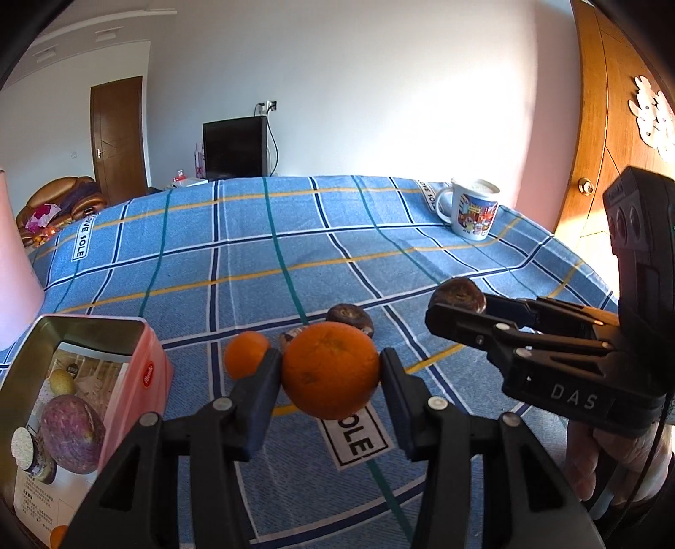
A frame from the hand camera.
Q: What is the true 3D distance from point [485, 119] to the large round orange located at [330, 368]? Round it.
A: about 119 centimeters
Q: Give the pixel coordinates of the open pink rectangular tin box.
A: [145, 359]
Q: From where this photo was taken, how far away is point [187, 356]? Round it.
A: about 17 centimeters
